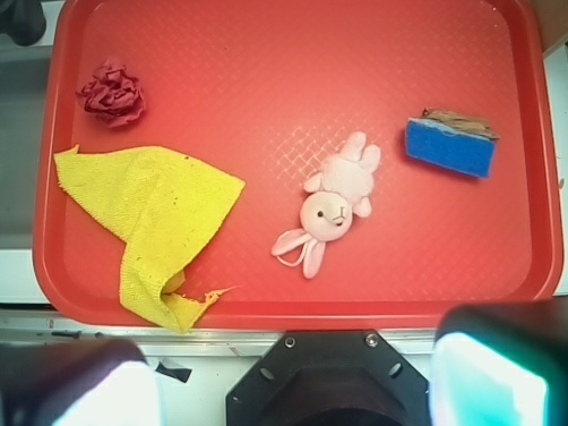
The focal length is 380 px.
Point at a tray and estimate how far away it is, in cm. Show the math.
Pixel: (295, 300)
Endpoints: (42, 145), (552, 145)
Apparent span = 552 − 42 = 510 px
True span ≈ 40.3 cm
Distance from the camera = focal length × true span / apparent span = 380 × 40.3 / 510 = 30.0 cm
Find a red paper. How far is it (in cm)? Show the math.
Pixel: (111, 94)
Endpoints: (91, 77), (138, 117)
Apparent span = √((138 − 91)² + (117 − 77)²) = 62 px
True span ≈ 4.9 cm
Distance from the camera = focal length × true span / apparent span = 380 × 4.9 / 62 = 30.0 cm
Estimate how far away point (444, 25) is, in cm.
31.4
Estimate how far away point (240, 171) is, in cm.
29.4
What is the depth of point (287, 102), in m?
0.303
